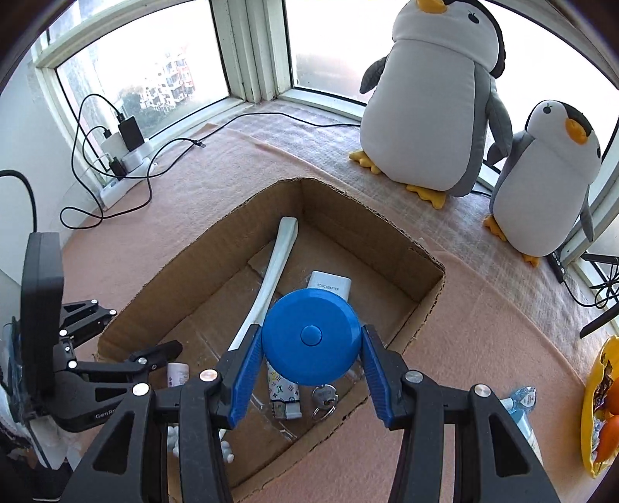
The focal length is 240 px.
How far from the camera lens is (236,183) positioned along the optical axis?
0.309 metres

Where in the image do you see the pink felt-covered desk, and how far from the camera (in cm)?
(484, 310), 19.9 cm

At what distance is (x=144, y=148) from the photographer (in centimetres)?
33.6

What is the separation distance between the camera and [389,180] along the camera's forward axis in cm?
29.9

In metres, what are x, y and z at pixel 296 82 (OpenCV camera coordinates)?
(-0.035, -0.449, 0.444)

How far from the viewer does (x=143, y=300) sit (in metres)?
0.166

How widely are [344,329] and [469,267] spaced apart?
19.8cm

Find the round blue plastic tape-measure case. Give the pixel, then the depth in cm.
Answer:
[312, 337], 10.7 cm

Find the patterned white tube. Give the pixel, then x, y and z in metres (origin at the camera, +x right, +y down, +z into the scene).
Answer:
[282, 391], at (-0.021, 0.093, 0.165)

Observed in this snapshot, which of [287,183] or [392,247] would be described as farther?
[287,183]

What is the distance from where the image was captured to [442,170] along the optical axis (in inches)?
9.39

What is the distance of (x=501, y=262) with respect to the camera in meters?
0.227

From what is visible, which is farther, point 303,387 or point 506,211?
point 506,211

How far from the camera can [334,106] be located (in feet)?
1.311

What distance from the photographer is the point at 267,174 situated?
1.031 ft

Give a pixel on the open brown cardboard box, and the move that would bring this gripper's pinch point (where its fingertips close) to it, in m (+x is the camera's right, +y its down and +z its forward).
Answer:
(433,267), offset (0.089, -0.038, 0.030)

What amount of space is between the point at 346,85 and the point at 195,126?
33.8cm

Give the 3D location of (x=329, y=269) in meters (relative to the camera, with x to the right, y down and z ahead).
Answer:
(0.018, 0.000, 0.227)

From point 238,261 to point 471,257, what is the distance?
0.846ft

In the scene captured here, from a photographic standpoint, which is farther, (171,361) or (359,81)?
(359,81)

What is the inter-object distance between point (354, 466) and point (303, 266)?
0.189 m

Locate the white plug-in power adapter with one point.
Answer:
(329,284)
